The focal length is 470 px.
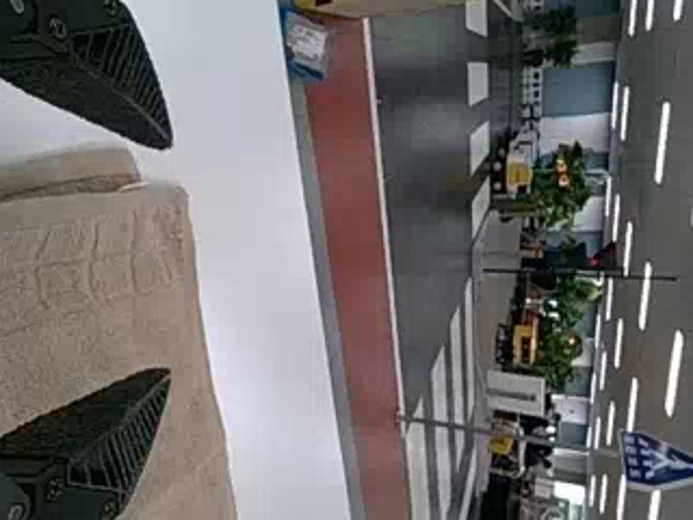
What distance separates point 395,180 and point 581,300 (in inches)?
457.41

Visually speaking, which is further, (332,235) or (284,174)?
(332,235)

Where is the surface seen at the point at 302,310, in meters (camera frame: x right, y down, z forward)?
(-0.051, 0.059, 0.548)

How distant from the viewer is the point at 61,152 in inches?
11.56

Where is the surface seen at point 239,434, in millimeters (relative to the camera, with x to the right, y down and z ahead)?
(-102, 167, 449)

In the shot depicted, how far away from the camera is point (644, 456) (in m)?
2.95

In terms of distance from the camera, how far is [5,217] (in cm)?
24.8

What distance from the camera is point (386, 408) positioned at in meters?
3.44

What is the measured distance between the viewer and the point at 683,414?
5.68 metres

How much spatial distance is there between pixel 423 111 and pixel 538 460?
7.88m

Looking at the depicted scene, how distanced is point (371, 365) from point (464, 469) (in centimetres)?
442.9

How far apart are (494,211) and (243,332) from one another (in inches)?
340.71

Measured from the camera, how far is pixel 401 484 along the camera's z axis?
151.87 inches

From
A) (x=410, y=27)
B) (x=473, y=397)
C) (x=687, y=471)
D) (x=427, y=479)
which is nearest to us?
(x=687, y=471)

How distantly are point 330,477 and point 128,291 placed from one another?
1.435ft

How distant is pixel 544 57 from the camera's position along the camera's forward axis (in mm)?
13469

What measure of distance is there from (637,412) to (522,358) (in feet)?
7.00

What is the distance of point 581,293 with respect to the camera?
1313.2 cm

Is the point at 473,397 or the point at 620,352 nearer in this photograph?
the point at 473,397

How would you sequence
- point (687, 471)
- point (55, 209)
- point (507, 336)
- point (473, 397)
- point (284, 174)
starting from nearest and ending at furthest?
point (55, 209) → point (284, 174) → point (687, 471) → point (473, 397) → point (507, 336)

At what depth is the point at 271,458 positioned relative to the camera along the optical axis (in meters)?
0.50

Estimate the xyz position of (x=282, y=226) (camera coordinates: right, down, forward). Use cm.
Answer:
(-6.8, -3.6, 50.4)
